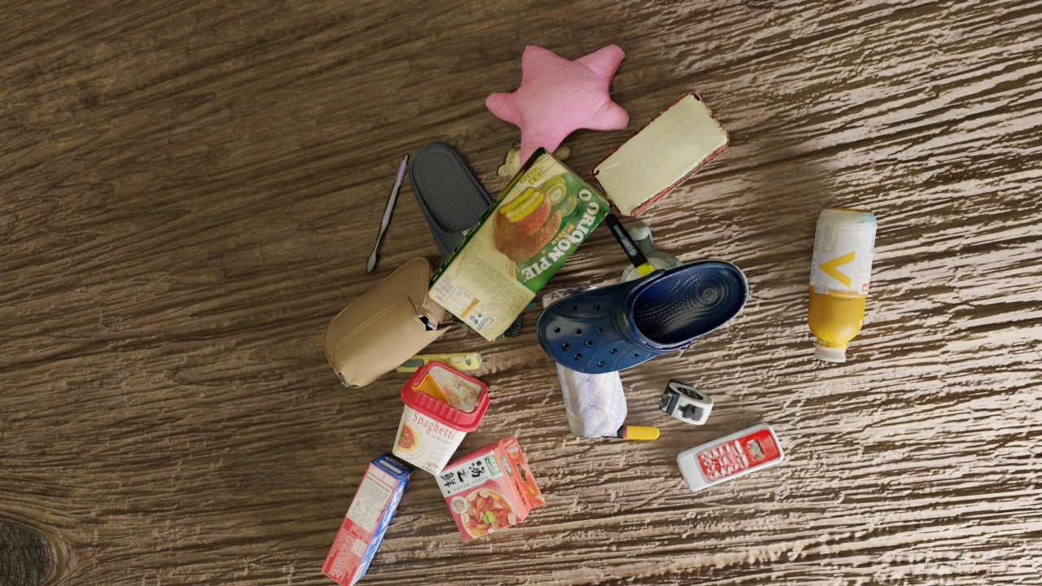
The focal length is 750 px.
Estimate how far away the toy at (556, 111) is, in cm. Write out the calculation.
Edges: (488, 109), (625, 109)
Actual size ≈ 18.2 cm
Size in the image = 625 − 488 = 137 px
Distance = focal length × actual size ÷ size in the image = 750 × 18.2 ÷ 137 = 99.6 cm
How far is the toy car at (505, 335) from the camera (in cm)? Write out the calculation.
Edges: (450, 319), (523, 319)
Actual size ≈ 10.4 cm
Size in the image = 523 − 450 = 73 px
Distance = focal length × actual size ÷ size in the image = 750 × 10.4 ÷ 73 = 106.8 cm
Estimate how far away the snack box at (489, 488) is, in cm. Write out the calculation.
Edges: (449, 510), (532, 473)
Actual size ≈ 13.4 cm
Size in the image = √((532 − 449)² + (510 − 473)²) = 91 px
Distance = focal length × actual size ÷ size in the image = 750 × 13.4 ÷ 91 = 110.4 cm
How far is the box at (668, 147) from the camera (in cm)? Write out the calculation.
Edges: (606, 197), (713, 114)
Actual size ≈ 17.5 cm
Size in the image = √((713 − 606)² + (197 − 114)²) = 135 px
Distance = focal length × actual size ÷ size in the image = 750 × 17.5 ÷ 135 = 97.2 cm
